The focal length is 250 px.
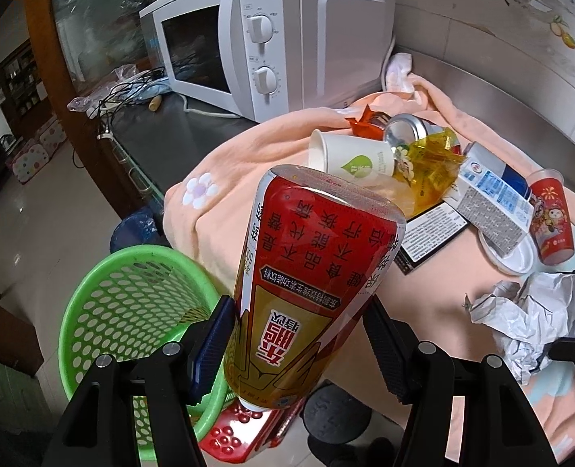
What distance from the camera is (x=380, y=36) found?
1.029ft

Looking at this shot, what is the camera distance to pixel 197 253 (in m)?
0.28

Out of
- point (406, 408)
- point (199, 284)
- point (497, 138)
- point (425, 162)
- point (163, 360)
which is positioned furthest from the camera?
point (497, 138)

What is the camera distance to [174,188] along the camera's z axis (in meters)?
0.30

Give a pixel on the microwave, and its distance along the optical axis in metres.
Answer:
(318, 43), 0.248 metres

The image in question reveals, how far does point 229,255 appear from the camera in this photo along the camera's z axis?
0.793 ft

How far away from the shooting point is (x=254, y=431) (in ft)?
1.14

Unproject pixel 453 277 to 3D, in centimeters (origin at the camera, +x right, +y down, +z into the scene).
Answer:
(16.5, 4.4, 20.6)

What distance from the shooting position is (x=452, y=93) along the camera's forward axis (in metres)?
0.37

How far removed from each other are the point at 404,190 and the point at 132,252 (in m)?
0.34

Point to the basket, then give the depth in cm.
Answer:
(128, 309), 34.3 cm

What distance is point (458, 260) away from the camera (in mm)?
215

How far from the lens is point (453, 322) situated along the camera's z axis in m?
0.18

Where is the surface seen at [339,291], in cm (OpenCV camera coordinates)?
(2.0, 2.2, 9.1)

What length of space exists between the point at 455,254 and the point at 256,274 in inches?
8.85

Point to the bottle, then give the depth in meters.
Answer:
(313, 281), 0.092 meters

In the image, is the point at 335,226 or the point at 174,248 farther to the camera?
the point at 174,248

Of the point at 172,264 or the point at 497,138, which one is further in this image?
the point at 497,138

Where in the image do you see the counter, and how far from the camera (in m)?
(185, 135), 0.388 m

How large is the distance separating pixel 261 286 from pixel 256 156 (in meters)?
0.23

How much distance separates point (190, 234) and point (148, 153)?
0.734ft
